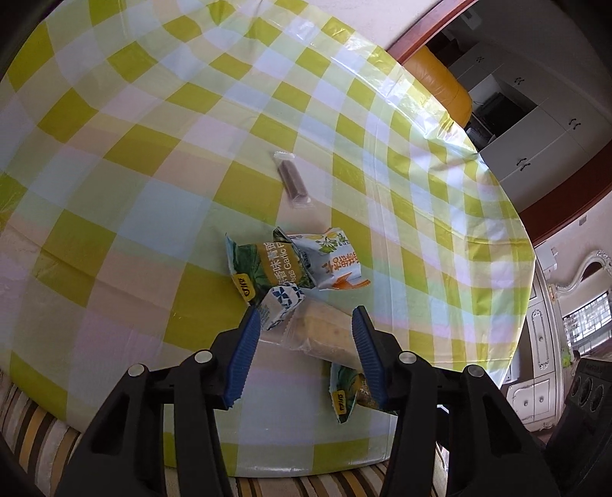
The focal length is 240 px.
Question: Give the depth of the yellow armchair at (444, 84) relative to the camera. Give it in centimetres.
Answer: Roughly 89.9cm.

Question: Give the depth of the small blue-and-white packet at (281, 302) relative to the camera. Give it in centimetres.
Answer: Roughly 13.3cm.

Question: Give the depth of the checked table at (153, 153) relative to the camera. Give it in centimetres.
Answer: Roughly 15.9cm.

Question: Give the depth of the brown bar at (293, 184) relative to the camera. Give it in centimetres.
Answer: Roughly 21.9cm.

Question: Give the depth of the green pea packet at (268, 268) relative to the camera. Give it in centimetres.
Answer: Roughly 15.5cm.

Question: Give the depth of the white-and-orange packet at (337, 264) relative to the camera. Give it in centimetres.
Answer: Roughly 17.3cm.

